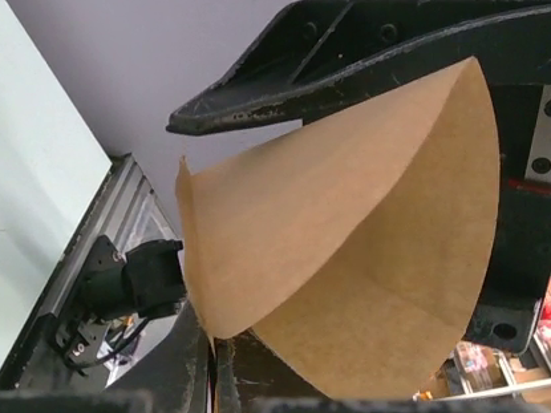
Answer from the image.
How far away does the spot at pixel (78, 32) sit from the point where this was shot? About 76.4 centimetres.
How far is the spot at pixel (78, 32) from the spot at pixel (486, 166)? I'd say 75.6 centimetres.
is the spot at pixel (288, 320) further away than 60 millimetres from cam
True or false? True
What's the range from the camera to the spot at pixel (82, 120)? Approximately 77.2 centimetres.
